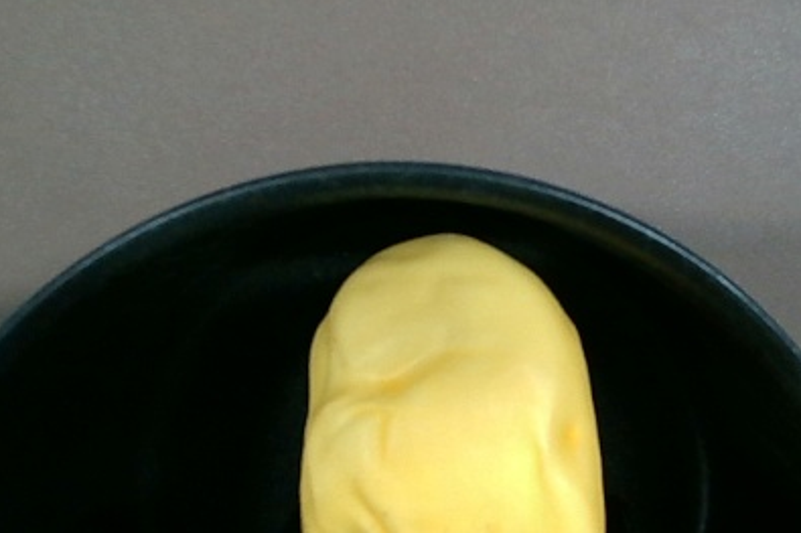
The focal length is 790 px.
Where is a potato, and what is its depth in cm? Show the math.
Position in the image: (453, 448)
Edge pixels: (301, 482), (603, 482)
Size in pixels = 603 − 301 = 302 px
Real size ≈ 4.7 cm
Distance = focal length × real size / size in pixels = 790 × 4.7 / 302 = 12.3 cm
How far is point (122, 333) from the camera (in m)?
0.159
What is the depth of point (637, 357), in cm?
19.4
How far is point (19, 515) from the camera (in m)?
0.146
